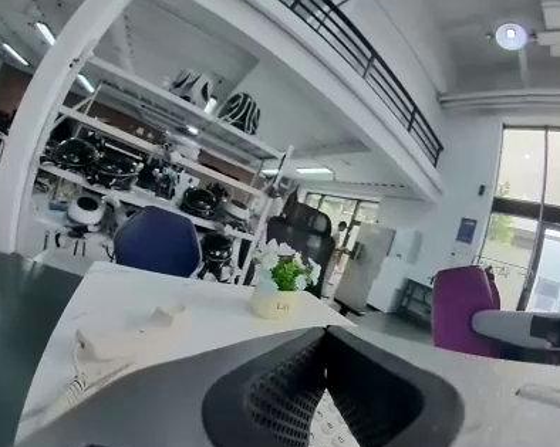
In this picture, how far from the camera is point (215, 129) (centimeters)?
195 cm
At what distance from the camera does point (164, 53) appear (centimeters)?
252 cm
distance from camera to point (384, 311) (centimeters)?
343 cm
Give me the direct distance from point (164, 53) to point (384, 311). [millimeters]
5474 mm
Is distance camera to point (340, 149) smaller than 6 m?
yes
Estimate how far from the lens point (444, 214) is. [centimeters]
323 cm
